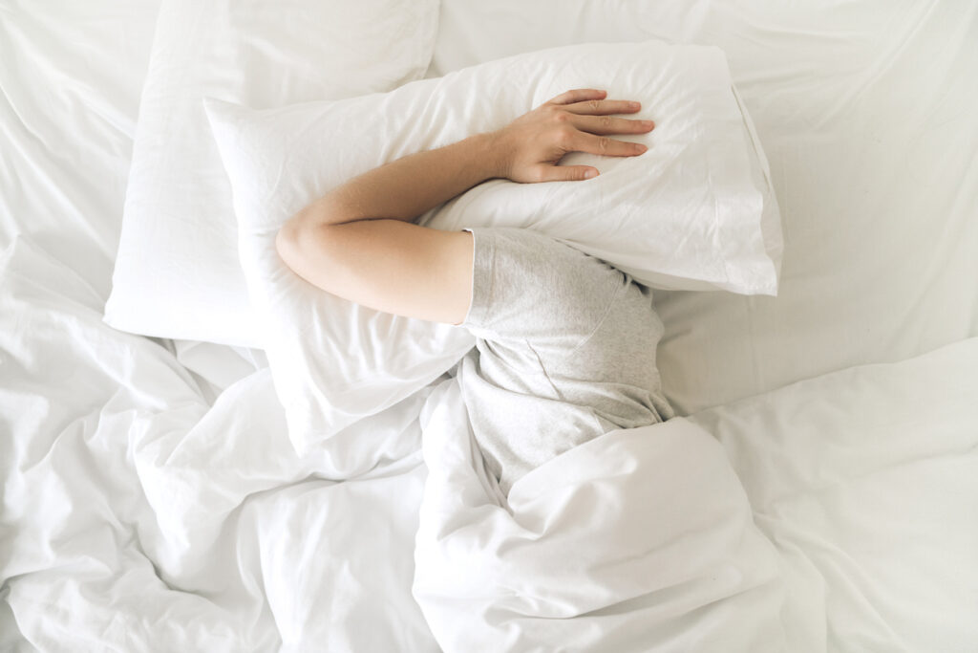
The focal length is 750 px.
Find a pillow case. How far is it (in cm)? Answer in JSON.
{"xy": [584, 214], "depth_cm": 81.8}
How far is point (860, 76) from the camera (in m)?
1.028
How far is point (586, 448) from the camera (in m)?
0.810
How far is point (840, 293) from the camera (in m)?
0.983
